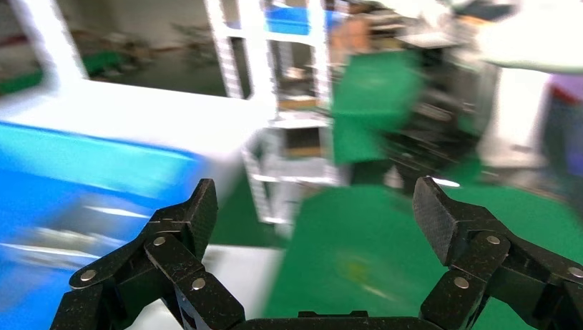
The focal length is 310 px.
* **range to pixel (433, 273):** 563 mm.
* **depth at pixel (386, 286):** 553 mm.
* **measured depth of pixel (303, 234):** 697 mm.
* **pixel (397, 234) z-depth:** 662 mm.
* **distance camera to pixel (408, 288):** 544 mm.
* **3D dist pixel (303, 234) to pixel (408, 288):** 243 mm.
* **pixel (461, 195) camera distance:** 743 mm.
